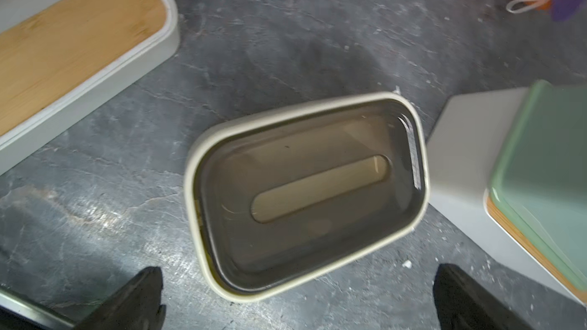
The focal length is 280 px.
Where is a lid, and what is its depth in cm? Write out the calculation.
Location: (305, 188)
Edge pixels: (200, 230), (421, 150)
Span in the image = √((421 − 200)² + (230 − 150)²) = 235 px
Actual span ≈ 18.9 cm
Distance = focal length × actual span / span in the image = 280 × 18.9 / 235 = 22.5 cm
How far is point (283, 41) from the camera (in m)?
0.275
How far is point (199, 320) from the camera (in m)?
0.249
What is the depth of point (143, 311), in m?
0.086
